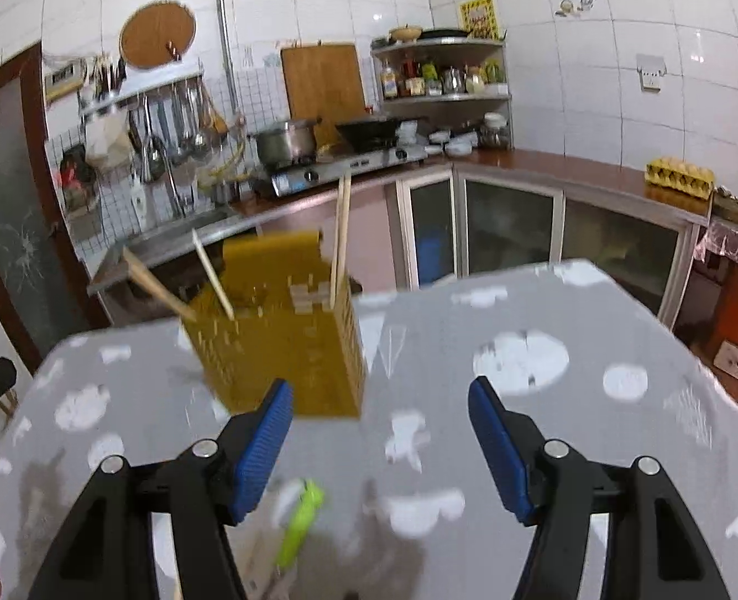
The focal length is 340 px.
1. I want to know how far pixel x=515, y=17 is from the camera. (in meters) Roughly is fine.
Its depth is about 1.22 meters.
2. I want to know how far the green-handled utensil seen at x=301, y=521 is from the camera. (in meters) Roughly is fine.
Its depth is about 0.22 meters.
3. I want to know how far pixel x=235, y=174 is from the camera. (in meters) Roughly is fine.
Its depth is about 1.42 meters.
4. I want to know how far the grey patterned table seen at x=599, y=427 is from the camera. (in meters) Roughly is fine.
Its depth is about 0.25 meters.
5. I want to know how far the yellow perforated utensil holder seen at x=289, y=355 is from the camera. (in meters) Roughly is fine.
Its depth is about 0.29 meters.
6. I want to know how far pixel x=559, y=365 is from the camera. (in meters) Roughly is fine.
Its depth is about 0.33 meters.
